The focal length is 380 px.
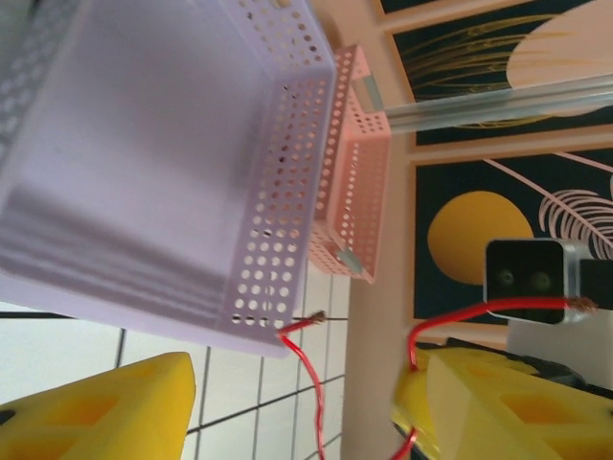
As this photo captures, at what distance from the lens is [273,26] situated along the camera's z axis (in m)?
0.40

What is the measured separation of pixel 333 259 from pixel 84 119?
1.150 feet

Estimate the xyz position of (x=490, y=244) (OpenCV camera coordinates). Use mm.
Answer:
(102, 7, 206)

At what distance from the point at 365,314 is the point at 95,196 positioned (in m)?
0.59

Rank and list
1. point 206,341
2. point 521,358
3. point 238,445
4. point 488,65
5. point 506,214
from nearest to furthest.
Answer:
1. point 521,358
2. point 206,341
3. point 238,445
4. point 488,65
5. point 506,214

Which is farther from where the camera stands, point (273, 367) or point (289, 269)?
point (273, 367)

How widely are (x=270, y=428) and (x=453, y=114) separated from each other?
65.2 cm

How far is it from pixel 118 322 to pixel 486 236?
0.67 metres

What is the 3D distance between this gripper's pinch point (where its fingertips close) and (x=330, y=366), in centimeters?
57.3

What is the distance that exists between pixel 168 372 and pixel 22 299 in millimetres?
101

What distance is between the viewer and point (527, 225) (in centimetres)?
67.2

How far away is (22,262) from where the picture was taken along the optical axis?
0.702 feet

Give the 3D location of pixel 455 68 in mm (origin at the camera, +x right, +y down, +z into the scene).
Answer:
(261, -283, 650)

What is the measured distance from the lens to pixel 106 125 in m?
0.26

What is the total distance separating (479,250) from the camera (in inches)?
27.50

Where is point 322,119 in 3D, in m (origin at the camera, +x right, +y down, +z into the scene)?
(0.019, -0.124, 0.417)

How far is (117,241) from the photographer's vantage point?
27.0 centimetres

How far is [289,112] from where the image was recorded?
440mm

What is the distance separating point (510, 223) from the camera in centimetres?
68.5

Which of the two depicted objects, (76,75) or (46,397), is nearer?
(46,397)

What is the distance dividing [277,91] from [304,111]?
2.10 inches

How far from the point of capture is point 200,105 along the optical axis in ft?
1.15

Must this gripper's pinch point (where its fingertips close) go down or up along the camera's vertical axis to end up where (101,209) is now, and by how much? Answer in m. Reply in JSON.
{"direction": "up", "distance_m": 0.050}

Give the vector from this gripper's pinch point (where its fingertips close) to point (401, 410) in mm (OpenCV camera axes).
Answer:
(35, 32, 46)

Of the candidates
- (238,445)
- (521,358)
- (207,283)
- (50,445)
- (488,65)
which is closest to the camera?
(50,445)

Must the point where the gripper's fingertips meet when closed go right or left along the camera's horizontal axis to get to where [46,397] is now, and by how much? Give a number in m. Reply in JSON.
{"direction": "left", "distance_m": 0.049}

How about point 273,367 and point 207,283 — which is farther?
point 273,367
